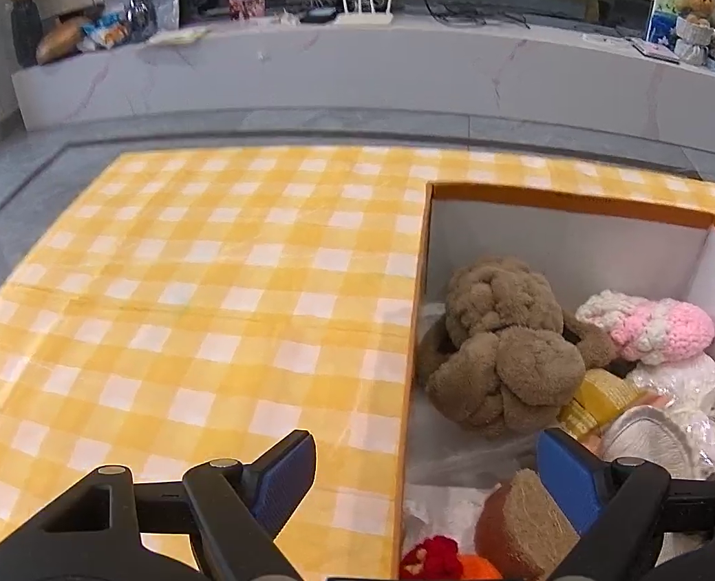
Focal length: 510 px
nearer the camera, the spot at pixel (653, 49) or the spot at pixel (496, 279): the spot at pixel (496, 279)
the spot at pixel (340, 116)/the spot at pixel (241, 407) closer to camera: the spot at pixel (241, 407)
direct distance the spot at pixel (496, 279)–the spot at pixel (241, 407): 18 cm
